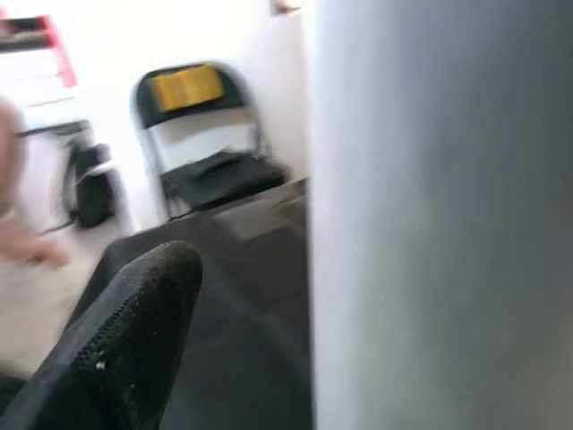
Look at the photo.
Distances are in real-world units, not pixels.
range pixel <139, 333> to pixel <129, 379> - 0.3 inches.
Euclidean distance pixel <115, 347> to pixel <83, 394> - 0.3 inches.
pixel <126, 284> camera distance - 2.8 inches.
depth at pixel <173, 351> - 2.9 inches.
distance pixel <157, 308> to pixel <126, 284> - 0.3 inches.
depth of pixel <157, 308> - 2.8 inches.
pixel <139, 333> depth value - 2.6 inches.
